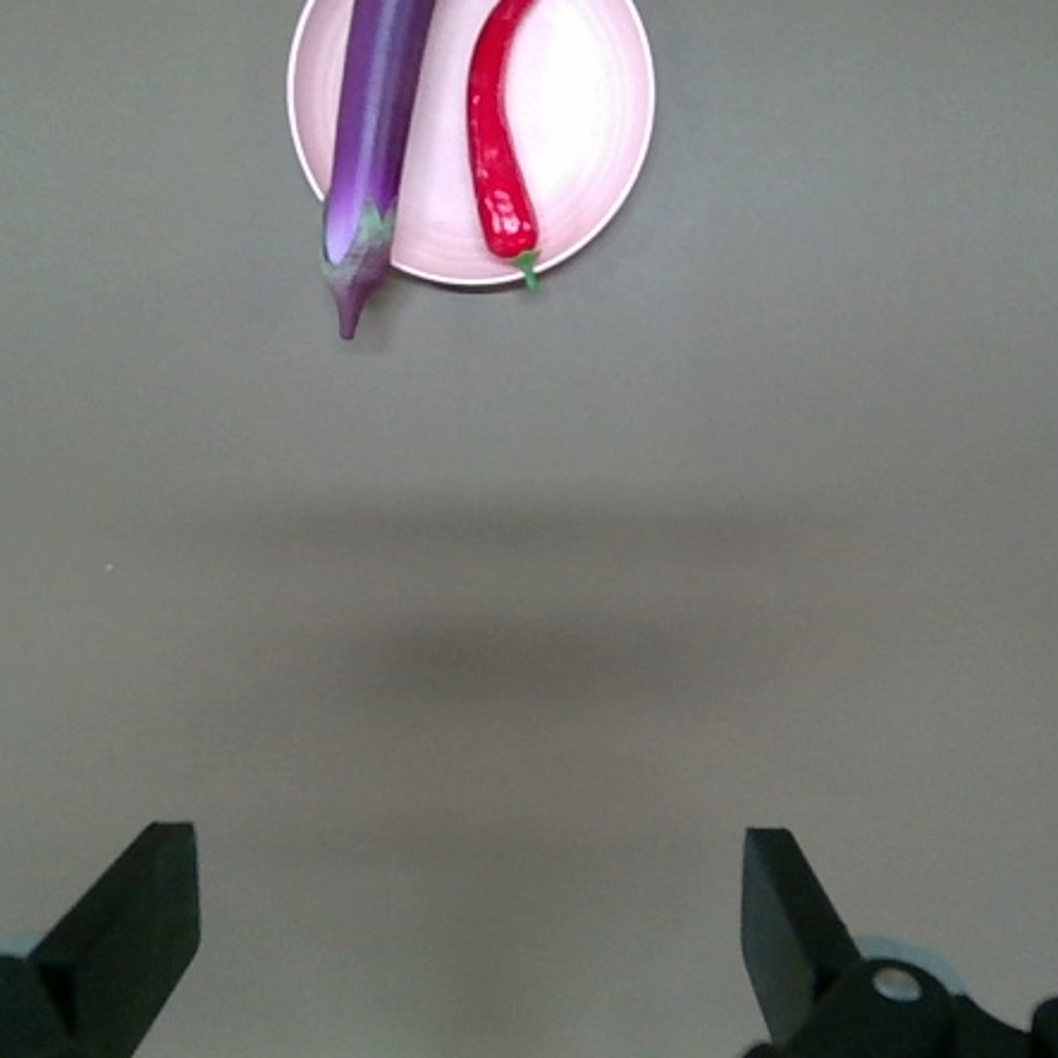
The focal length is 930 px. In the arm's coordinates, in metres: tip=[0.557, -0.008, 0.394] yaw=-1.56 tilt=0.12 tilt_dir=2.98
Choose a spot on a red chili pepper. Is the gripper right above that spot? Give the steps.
Red chili pepper: pixel (507, 211)
Where the gripper would land: (528, 458)
Offset right in the image ≈ -0.007 m
Offset up in the image ≈ 0.141 m
Image right, in the arm's axes = (cos(yaw), sin(yaw)) = (cos(-1.56), sin(-1.56)) = (0.011, -1.000)
Image up, in the arm's axes = (-sin(yaw), cos(yaw)) = (1.000, 0.011)
Move = offset right * image right + offset up * image up = -0.007 * (0.011, -1.000) + 0.141 * (1.000, 0.011) = (0.141, 0.009) m
Goal = tip + move = (0.557, -0.008) + (0.141, 0.009) = (0.698, 0.001) m
Distance to move = sqrt(0.141^2 + 0.009^2) = 0.141 m
Lined up (within 0.02 m)? 0.141 >= 0.02, so no
